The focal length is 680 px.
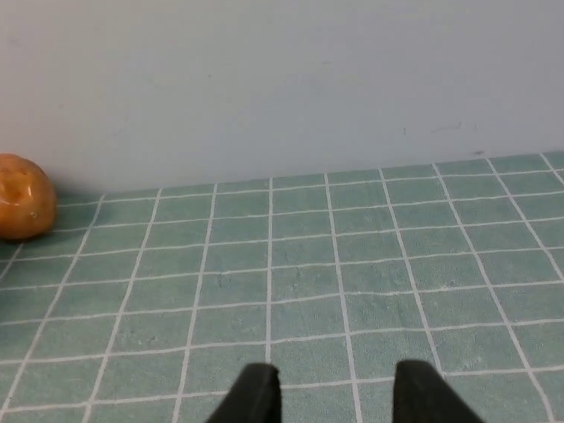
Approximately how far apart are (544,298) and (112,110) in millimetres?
371

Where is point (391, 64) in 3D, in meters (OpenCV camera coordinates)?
(0.090, -0.119, 0.556)

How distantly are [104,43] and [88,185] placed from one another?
13.3 cm

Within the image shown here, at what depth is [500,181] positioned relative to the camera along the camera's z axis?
0.56 metres

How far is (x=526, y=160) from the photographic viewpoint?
584 millimetres

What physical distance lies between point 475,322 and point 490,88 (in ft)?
0.80

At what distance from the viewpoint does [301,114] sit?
57.9 centimetres

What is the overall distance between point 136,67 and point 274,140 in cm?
12.7

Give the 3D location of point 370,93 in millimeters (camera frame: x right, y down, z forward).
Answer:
(74, -99, 569)

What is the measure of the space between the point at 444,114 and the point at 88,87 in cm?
29.6

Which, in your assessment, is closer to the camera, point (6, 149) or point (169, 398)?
point (169, 398)

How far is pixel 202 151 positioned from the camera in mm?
598

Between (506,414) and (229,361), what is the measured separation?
0.513ft

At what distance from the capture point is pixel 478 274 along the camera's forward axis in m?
0.44

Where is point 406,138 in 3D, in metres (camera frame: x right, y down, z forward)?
(0.109, -0.064, 0.591)

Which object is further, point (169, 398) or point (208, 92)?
point (208, 92)

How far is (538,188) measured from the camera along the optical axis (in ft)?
1.76

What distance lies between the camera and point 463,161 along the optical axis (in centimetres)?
59.8

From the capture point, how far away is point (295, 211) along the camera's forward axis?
54.9cm

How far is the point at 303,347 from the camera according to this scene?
39.9cm
